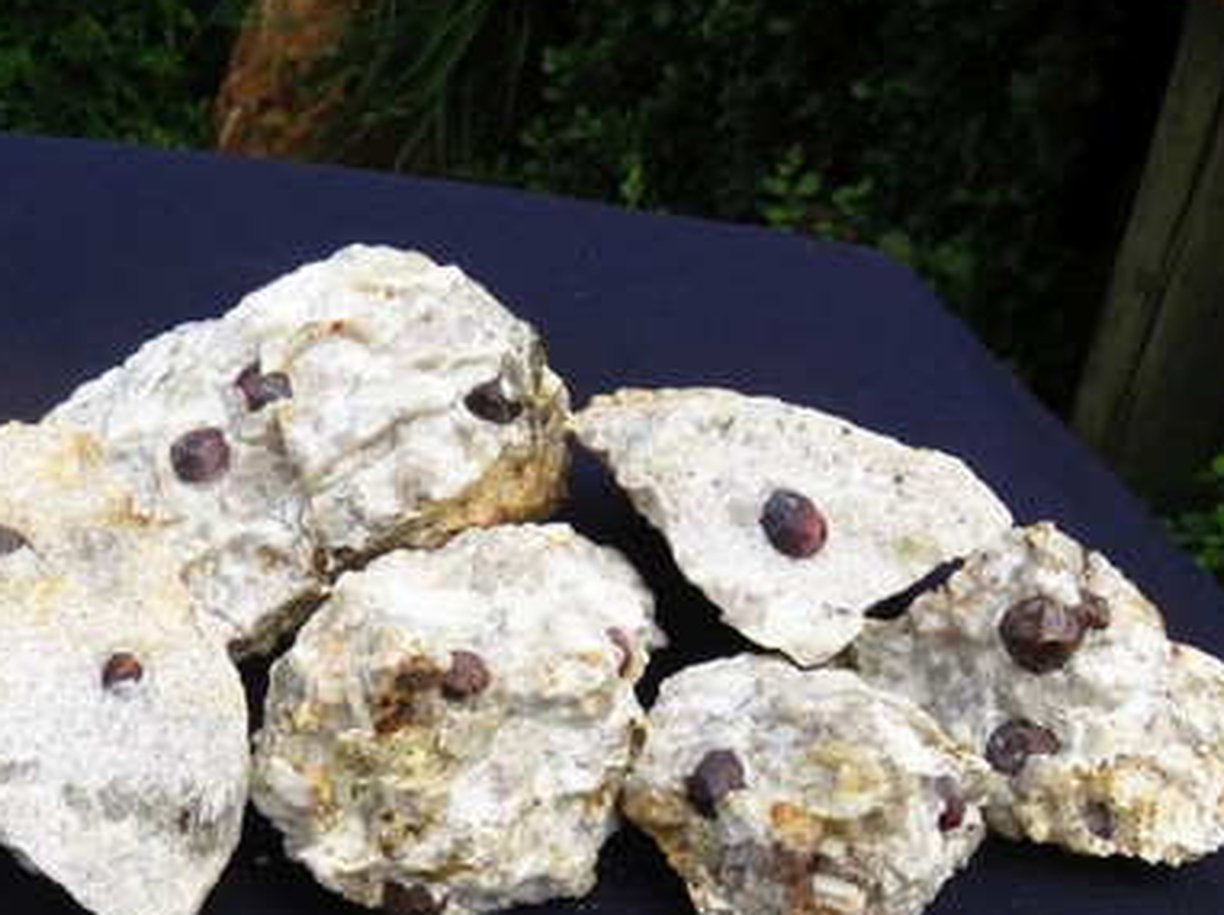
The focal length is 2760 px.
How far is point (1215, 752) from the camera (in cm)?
57.3
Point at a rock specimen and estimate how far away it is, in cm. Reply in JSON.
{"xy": [27, 662], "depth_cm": 54.5}
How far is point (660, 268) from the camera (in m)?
0.764
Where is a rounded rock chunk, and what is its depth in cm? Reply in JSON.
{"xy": [332, 428], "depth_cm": 57.7}
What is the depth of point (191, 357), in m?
0.600
